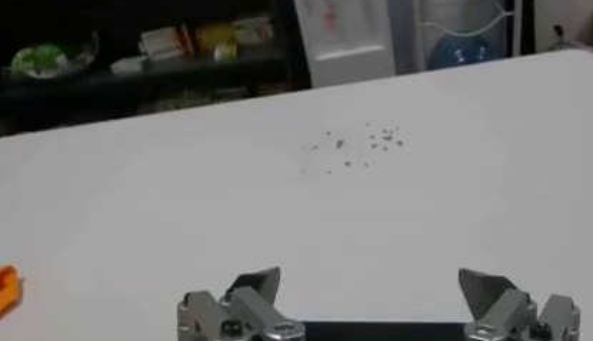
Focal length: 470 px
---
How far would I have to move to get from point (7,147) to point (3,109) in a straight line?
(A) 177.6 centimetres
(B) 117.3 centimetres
A
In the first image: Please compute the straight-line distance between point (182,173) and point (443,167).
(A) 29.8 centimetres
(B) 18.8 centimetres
A
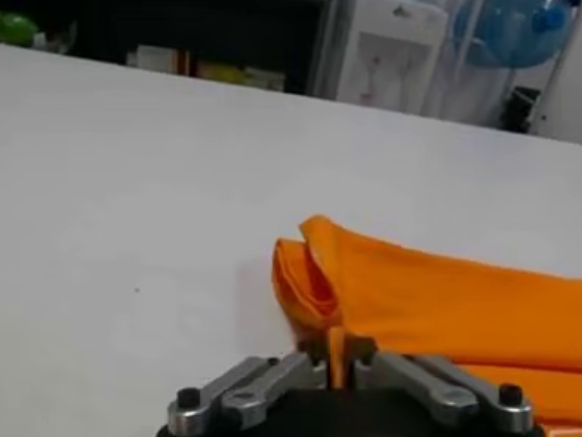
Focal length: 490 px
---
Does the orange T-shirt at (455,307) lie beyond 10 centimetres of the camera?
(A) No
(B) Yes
B
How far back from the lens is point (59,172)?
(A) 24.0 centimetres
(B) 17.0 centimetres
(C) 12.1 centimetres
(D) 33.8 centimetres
D
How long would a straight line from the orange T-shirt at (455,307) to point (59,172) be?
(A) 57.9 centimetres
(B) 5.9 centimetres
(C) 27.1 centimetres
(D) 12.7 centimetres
C
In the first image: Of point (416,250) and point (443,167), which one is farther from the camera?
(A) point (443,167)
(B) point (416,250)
A
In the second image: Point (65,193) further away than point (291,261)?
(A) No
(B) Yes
B
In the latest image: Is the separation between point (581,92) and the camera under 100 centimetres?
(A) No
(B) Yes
A
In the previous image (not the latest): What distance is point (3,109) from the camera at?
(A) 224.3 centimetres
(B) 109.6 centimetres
A
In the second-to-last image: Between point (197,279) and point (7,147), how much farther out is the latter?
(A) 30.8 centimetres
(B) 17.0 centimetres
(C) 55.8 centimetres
A
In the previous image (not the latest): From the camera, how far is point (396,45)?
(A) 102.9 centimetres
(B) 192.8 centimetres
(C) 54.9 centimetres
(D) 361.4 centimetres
B
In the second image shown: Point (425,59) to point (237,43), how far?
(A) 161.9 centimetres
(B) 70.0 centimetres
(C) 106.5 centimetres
B
